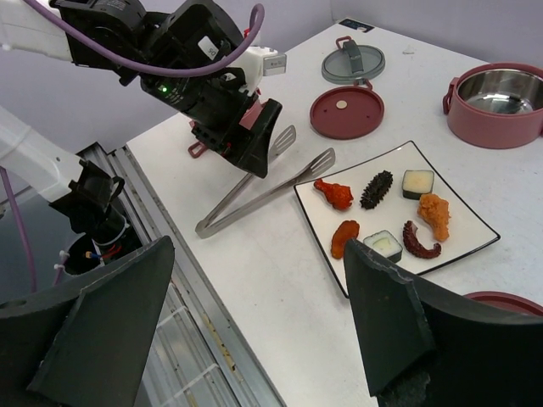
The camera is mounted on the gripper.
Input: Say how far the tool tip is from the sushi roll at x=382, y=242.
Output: The fingertips are 335 mm from the sushi roll at x=382, y=242.
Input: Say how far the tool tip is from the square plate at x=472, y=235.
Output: The fingertips are 415 mm from the square plate at x=472, y=235.
